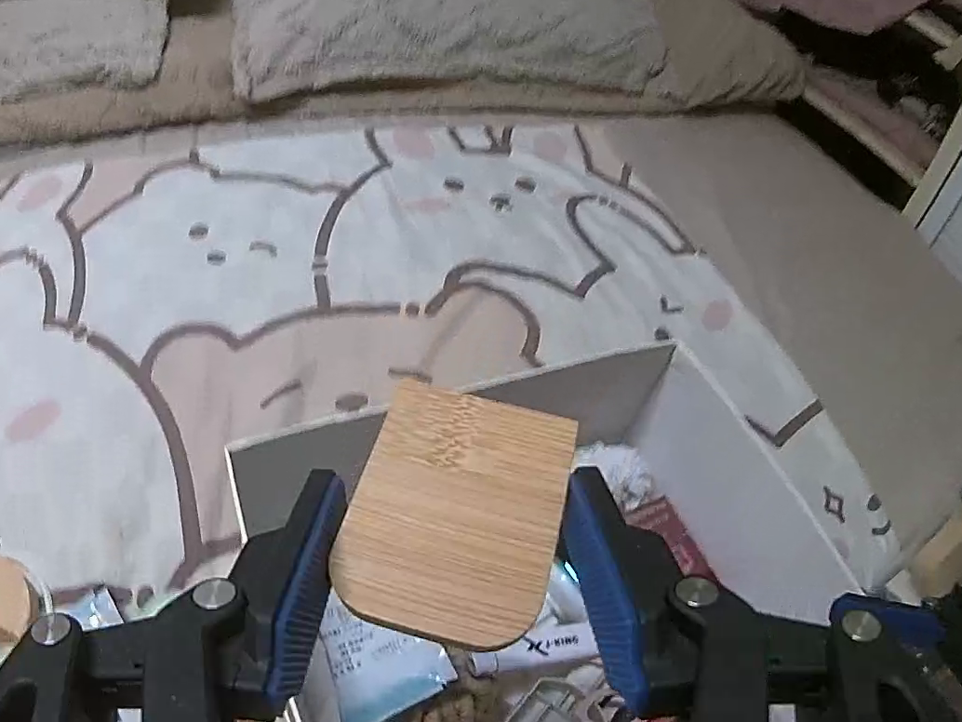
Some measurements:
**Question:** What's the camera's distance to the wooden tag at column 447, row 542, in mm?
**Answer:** 108 mm

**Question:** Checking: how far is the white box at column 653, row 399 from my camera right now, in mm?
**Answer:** 355 mm

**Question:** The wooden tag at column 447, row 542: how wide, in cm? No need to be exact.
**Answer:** 4 cm

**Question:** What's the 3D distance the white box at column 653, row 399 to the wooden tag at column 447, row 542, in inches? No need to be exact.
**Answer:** 11 in

